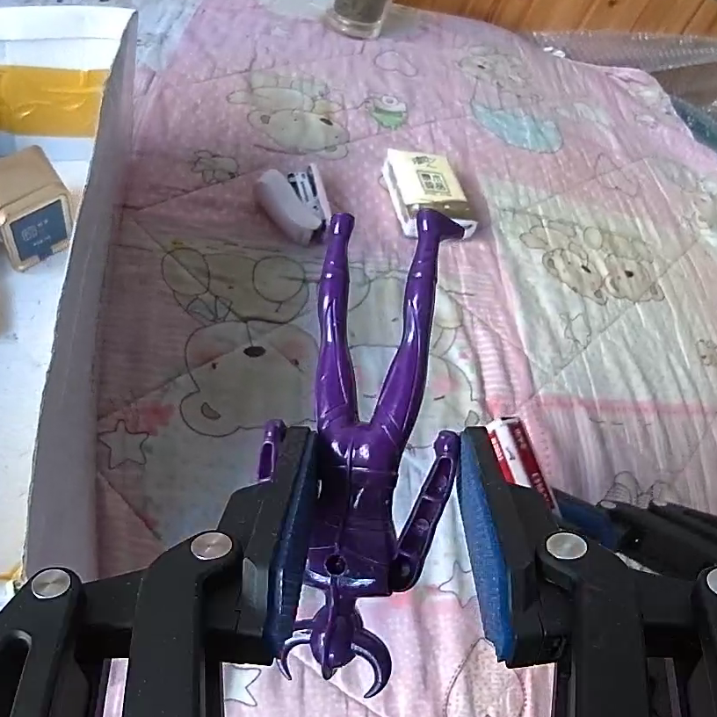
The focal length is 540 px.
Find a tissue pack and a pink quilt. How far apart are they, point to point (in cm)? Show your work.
Tissue pack: at (430, 191), depth ≈ 39.1 cm
Pink quilt: at (611, 318), depth ≈ 41.4 cm
Gap across the image ≈ 17.7 cm
Depth gap = 41.4 - 39.1 = 2.3 cm
Straight-line distance = √(gap across the image² + depth gap²) = √(17.7² + 2.3²) = 17.8 cm
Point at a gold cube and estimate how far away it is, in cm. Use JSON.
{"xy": [26, 221], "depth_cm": 25.3}
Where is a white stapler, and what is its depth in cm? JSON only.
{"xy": [294, 204], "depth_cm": 34.8}
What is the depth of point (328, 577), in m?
0.106
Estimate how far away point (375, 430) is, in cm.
11.8
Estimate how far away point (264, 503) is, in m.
0.091
